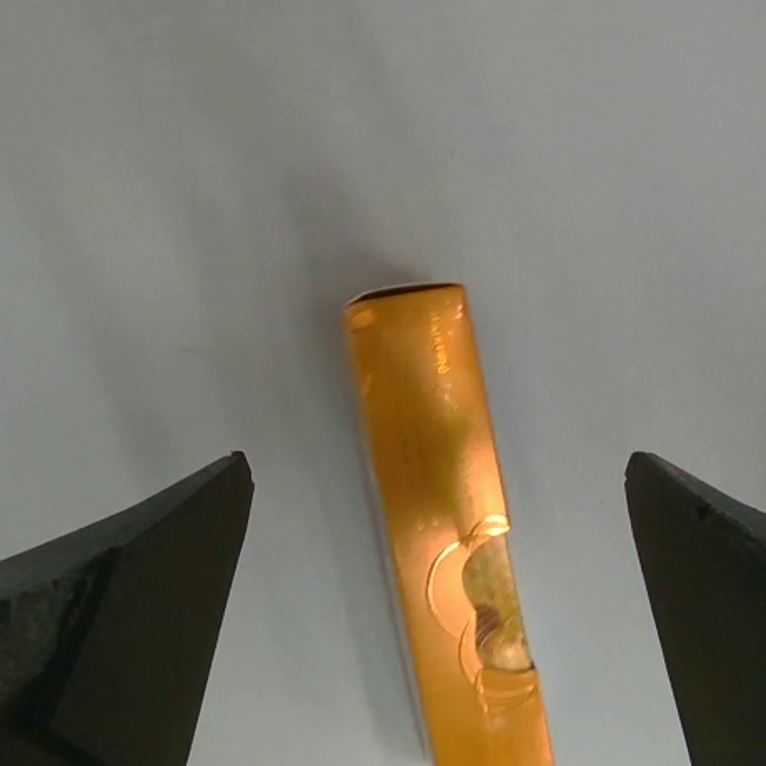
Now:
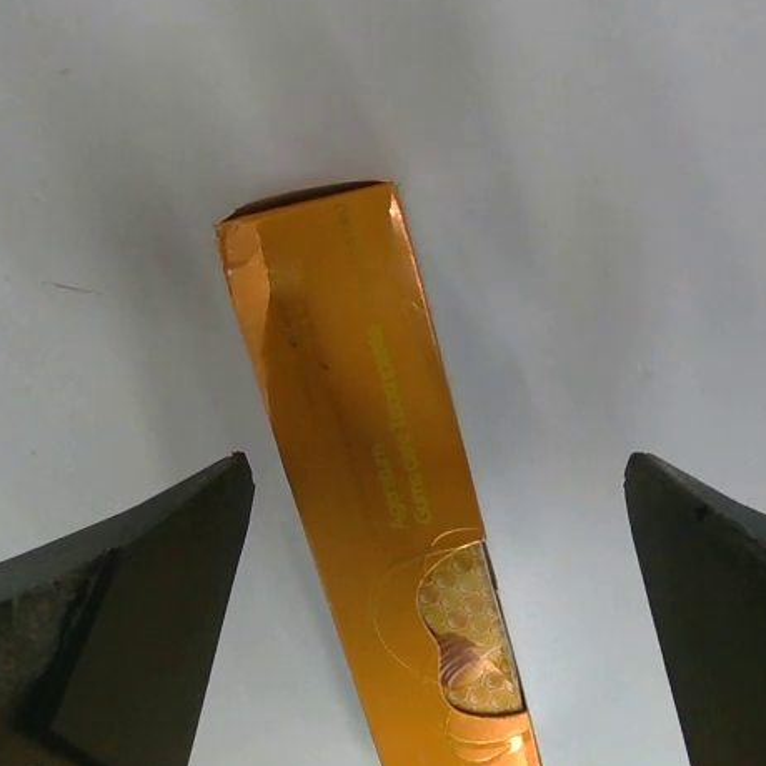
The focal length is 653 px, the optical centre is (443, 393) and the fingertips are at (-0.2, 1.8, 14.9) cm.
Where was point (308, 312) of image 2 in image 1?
[401, 363]
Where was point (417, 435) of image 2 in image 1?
[467, 449]
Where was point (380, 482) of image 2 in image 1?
[439, 483]
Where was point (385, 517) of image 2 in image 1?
[441, 511]
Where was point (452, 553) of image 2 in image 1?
[487, 539]
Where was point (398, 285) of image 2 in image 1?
[462, 350]
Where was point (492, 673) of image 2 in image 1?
[511, 637]
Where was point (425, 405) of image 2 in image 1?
[473, 427]
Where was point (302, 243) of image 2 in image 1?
[402, 319]
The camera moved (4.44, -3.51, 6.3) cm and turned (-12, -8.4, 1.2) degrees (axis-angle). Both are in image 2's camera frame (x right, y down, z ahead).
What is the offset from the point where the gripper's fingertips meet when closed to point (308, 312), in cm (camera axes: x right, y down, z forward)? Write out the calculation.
In image 1: (401, 363)
Lens distortion: small
Corrected for the turn = (401, 363) rotated by (12, 8.4, -1.2) degrees = (495, 222)
Parallax in x = 495 - 308 = 187 px
Pixels from centre = 495 - 443 = 52 px
Depth = (focal length * move right - pixels from centre * move ahead) / parallax = (653 * 4.44 - 52 * 6.3) / 187 = (2899.32 - 327.6) / 187 = 2571.72 / 187 = 13.8 cm
Right of the camera = (x - centre x) * depth / focal length = (308 - 443) * 13.8 / 653 = -2.9 cm
Down from the camera = (y - centre y) * depth / focal length = (312 - 393) * 13.8 / 653 = -1.7 cm
From the fingertips = (right, down, depth) - fingertips = (-2.9, -1.7, 13.8) - (-0.2, 1.8, 14.9) = (-2.7, -3.5, -1.1) cm
Between the fingers? no
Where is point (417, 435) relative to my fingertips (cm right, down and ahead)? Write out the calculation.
In image 1: (467, 449)
Lens distortion: small
Corrected for the turn = (467, 449) rotated by (12, 8.4, -1.2) degrees = (564, 310)
Parallax in x = 564 - 417 = 147 px
Pixels from centre = 564 - 443 = 121 px
Depth = (focal length * move right - pixels from centre * move ahead) / parallax = (653 * 4.44 - 121 * 6.3) / 147 = (2899.32 - 762.3) / 147 = 2137.02 / 147 = 14.5 cm
Right of the camera = (x - centre x) * depth / focal length = (417 - 443) * 14.5 / 653 = -0.6 cm
Down from the camera = (y - centre y) * depth / focal length = (435 - 393) * 14.5 / 653 = 0.9 cm
From the fingertips = (right, down, depth) - fingertips = (-0.6, 0.9, 14.5) - (-0.2, 1.8, 14.9) = (-0.4, -0.9, -0.4) cm
Between the fingers? yes
